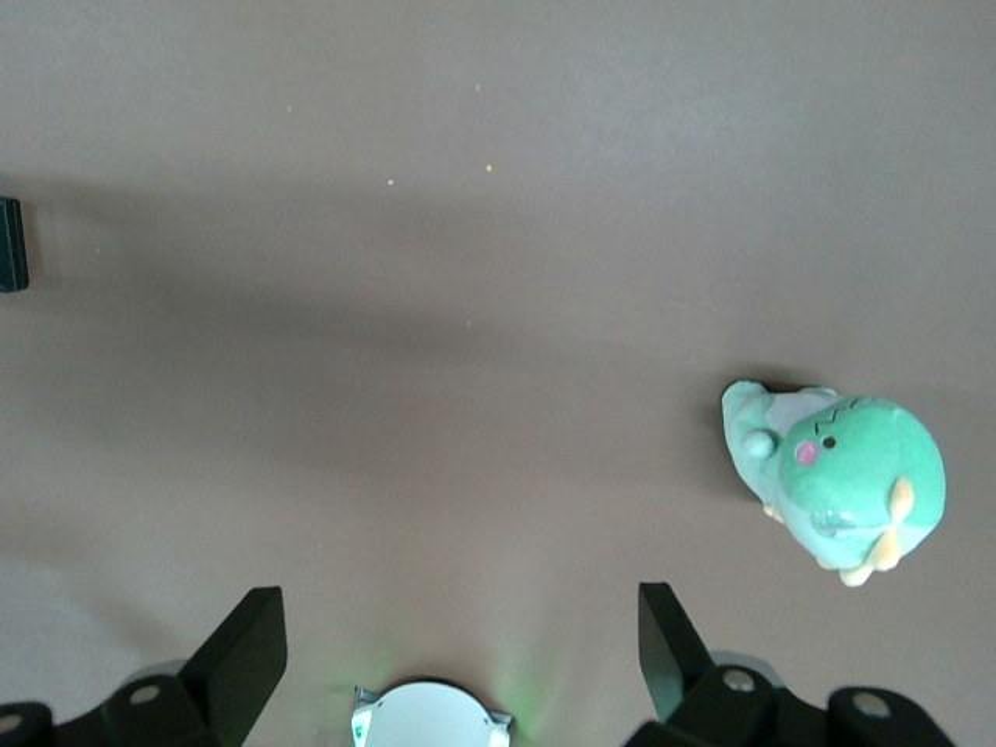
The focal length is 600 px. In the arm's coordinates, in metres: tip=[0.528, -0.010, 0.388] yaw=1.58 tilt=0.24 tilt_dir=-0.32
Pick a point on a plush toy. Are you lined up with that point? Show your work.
Plush toy: at (845, 470)
Where the gripper would land: (517, 296)
Gap right in the picture ≈ 0.221 m
Gap up in the picture ≈ -0.082 m
Picture right, in the arm's axes = (cos(yaw), sin(yaw)) = (cos(1.58), sin(1.58)) = (-0.009, 1.000)
Picture up, in the arm's axes = (-sin(yaw), cos(yaw)) = (-1.000, -0.009)
Move = gap right · picture right + gap up · picture up = 0.221 · (-0.009, 1.000) + (-0.082) · (-1.000, -0.009) = (0.080, 0.222) m
Target = tip + move = (0.528, -0.010) + (0.080, 0.222) = (0.608, 0.212) m
Length of the move = √(0.080² + 0.222²) = 0.236 m
Lined up (within 0.02 m)? 0.236 ≥ 0.02, so no
